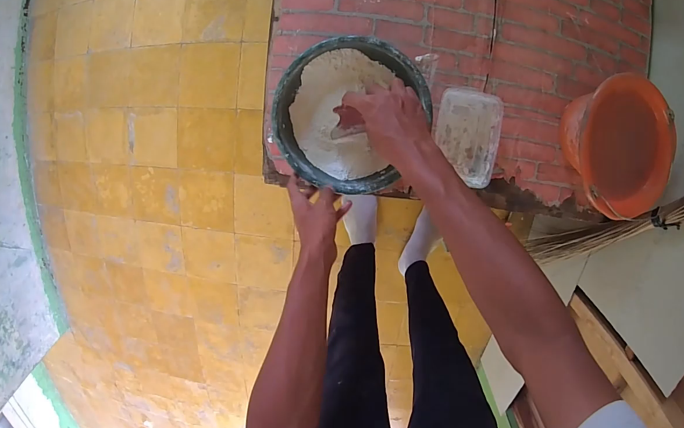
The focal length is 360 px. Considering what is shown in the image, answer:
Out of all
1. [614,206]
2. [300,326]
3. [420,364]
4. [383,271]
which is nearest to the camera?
[300,326]

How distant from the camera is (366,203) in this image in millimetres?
1024

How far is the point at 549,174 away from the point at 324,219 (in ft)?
1.56

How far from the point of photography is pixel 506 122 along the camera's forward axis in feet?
2.00

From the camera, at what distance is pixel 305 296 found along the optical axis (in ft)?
1.43

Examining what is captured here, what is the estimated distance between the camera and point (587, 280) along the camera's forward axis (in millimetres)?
765

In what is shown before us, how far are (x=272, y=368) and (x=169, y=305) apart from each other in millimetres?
1102

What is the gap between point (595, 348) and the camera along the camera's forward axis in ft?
2.25

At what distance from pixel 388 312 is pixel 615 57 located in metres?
1.09

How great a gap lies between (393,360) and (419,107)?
3.728 feet

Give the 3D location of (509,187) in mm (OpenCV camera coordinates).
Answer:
(328, -53, 647)

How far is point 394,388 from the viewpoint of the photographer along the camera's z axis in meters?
1.35

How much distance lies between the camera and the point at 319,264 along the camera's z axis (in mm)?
469

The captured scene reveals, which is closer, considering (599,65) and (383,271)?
(599,65)

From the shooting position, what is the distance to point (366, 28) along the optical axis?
56.4 centimetres

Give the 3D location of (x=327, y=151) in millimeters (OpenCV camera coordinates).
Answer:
(-25, -108, 620)

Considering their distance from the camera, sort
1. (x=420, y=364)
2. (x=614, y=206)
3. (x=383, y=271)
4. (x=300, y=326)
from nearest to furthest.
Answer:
(x=300, y=326)
(x=614, y=206)
(x=420, y=364)
(x=383, y=271)

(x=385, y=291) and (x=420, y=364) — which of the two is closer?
(x=420, y=364)

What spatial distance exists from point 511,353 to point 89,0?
1489mm

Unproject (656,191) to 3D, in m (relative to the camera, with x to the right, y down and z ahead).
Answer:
(0.610, -0.047, 0.492)

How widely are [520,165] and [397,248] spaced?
56.4cm

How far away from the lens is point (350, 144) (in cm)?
61.4

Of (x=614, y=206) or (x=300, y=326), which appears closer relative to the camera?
(x=300, y=326)
